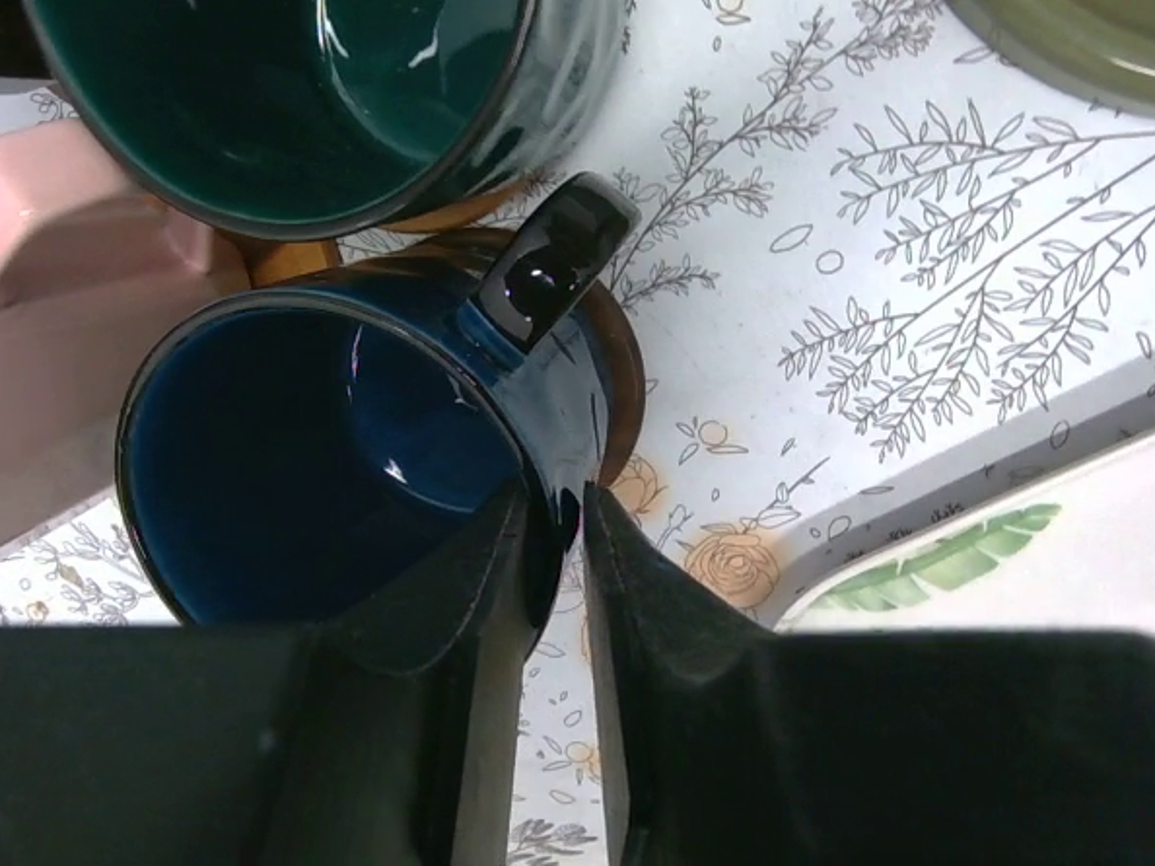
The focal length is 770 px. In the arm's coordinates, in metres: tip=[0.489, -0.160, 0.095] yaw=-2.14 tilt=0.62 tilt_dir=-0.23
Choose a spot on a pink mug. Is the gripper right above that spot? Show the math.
Pink mug: at (35, 246)
Where the gripper would land: (557, 498)
Error right in the image ≈ -0.082 m
Error up in the image ≈ 0.050 m
Image right, in the arm's axes = (cos(yaw), sin(yaw)) = (cos(-2.14), sin(-2.14)) = (-0.539, -0.842)
Image up, in the arm's axes = (-sin(yaw), cos(yaw)) = (0.842, -0.539)
Move = error right × image right + error up × image up = -0.082 × (-0.539, -0.842) + 0.050 × (0.842, -0.539) = (0.086, 0.042) m
Goal = tip + move = (0.489, -0.160) + (0.086, 0.042) = (0.575, -0.118) m
Distance to move = √(0.086² + 0.042²) = 0.096 m
Lined up (within 0.02 m)? 0.096 ≥ 0.02, so no
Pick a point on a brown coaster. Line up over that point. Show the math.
Brown coaster: at (632, 366)
Where the gripper would land: (557, 498)
Error right in the image ≈ 0.005 m
Error up in the image ≈ 0.011 m
Image right, in the arm's axes = (cos(yaw), sin(yaw)) = (cos(-2.14), sin(-2.14)) = (-0.539, -0.842)
Image up, in the arm's axes = (-sin(yaw), cos(yaw)) = (0.842, -0.539)
Move = error right × image right + error up × image up = 0.005 × (-0.539, -0.842) + 0.011 × (0.842, -0.539) = (0.007, -0.010) m
Goal = tip + move = (0.489, -0.160) + (0.007, -0.010) = (0.496, -0.170) m
Distance to move = √(0.007² + (-0.010)²) = 0.012 m
Lined up before the move (within 0.02 m)? 0.012 < 0.02, so yes
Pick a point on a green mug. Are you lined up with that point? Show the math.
Green mug: at (290, 49)
Where the gripper would land: (557, 498)
Error right in the image ≈ -0.075 m
Error up in the image ≈ 0.090 m
Image right, in the arm's axes = (cos(yaw), sin(yaw)) = (cos(-2.14), sin(-2.14)) = (-0.539, -0.842)
Image up, in the arm's axes = (-sin(yaw), cos(yaw)) = (0.842, -0.539)
Move = error right × image right + error up × image up = -0.075 × (-0.539, -0.842) + 0.090 × (0.842, -0.539) = (0.116, 0.015) m
Goal = tip + move = (0.489, -0.160) + (0.116, 0.015) = (0.605, -0.145) m
Distance to move = √(0.116² + 0.015²) = 0.117 m
Lined up (within 0.02 m)? 0.117 ≥ 0.02, so no
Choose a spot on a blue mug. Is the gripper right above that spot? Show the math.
Blue mug: at (310, 460)
Where the gripper would land: (557, 498)
Error right in the image ≈ -0.073 m
Error up in the image ≈ -0.009 m, ignoring height (the point only appears above the landing spot because of the viewpoint)
Image right, in the arm's axes = (cos(yaw), sin(yaw)) = (cos(-2.14), sin(-2.14)) = (-0.539, -0.842)
Image up, in the arm's axes = (-sin(yaw), cos(yaw)) = (0.842, -0.539)
Move = error right × image right + error up × image up = -0.073 × (-0.539, -0.842) + (-0.009) × (0.842, -0.539) = (0.032, 0.066) m
Goal = tip + move = (0.489, -0.160) + (0.032, 0.066) = (0.521, -0.094) m
Distance to move = √(0.032² + 0.066²) = 0.073 m
Lined up (within 0.02 m)? 0.073 ≥ 0.02, so no
